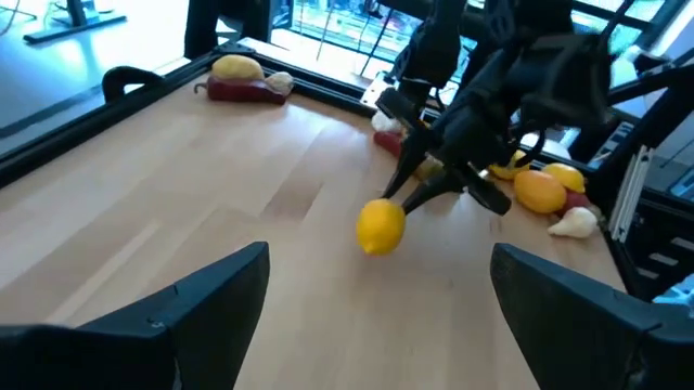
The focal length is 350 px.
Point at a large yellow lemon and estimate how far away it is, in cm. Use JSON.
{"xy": [569, 177], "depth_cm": 54.6}
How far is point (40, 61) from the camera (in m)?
1.978
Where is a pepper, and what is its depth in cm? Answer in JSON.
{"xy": [252, 91], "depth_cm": 56.9}
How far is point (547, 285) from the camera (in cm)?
8.3
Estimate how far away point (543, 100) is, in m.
0.283
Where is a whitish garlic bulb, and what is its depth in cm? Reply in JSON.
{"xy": [577, 225], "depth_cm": 49.0}
